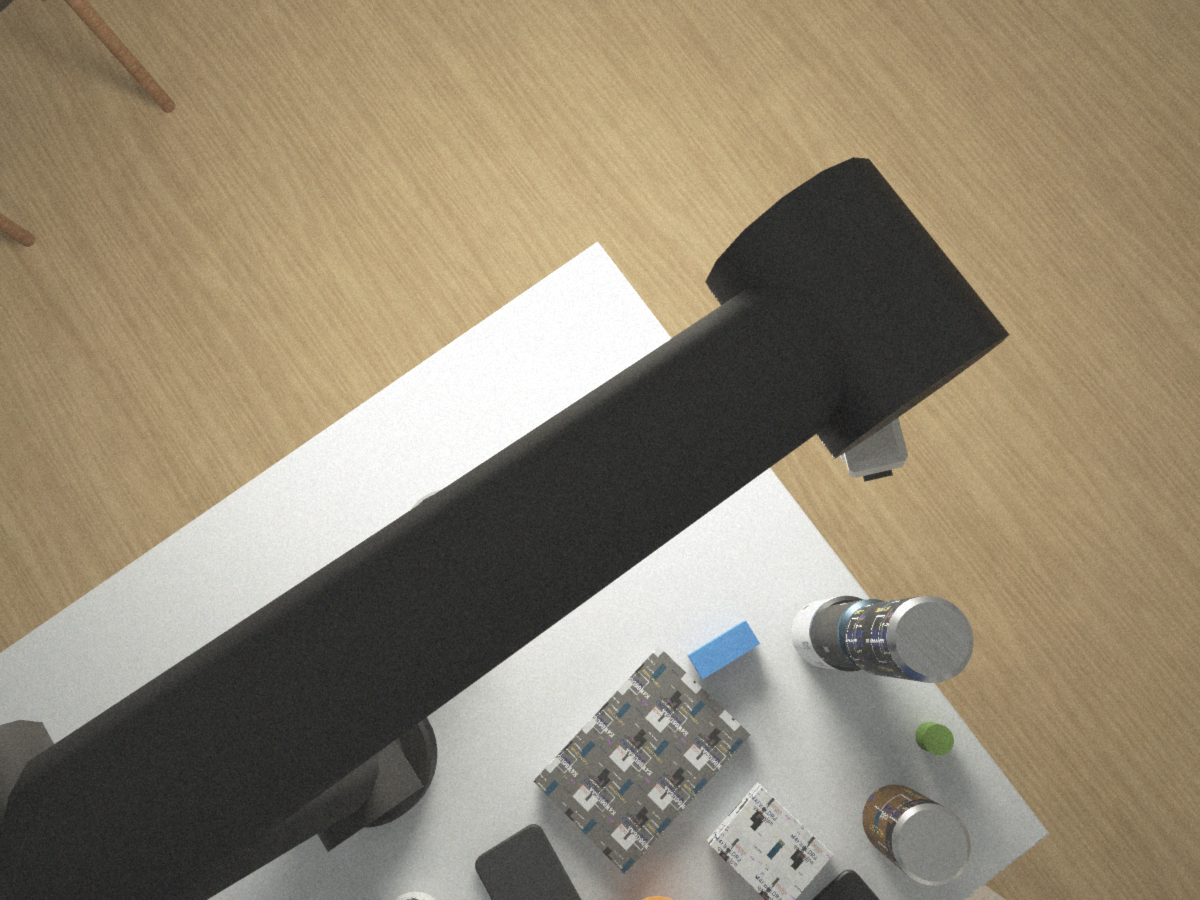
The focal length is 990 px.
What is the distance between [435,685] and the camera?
1.253ft

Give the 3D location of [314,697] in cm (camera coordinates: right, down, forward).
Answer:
(-10.4, 9.0, 36.1)

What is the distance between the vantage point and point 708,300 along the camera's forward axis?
1.876m

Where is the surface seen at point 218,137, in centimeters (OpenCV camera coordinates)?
(-75.8, -62.1, 197.5)

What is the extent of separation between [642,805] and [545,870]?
0.112 m

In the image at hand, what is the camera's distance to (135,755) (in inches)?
13.70

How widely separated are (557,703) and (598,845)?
13.8 cm

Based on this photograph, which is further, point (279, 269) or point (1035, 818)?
point (279, 269)

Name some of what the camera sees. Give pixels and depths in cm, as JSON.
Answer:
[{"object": "box", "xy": [769, 847], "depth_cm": 93.2}, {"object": "book", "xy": [641, 759], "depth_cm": 96.0}]

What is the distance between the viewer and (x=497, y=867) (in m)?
0.956

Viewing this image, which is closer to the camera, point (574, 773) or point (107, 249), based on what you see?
point (574, 773)

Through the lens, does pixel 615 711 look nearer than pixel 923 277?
No

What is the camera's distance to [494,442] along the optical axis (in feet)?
3.421

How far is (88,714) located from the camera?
3.298 feet

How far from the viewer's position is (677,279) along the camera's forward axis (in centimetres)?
188.6

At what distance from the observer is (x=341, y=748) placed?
1.214 feet

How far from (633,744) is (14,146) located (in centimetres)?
181.5

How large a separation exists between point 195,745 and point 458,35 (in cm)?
190.1
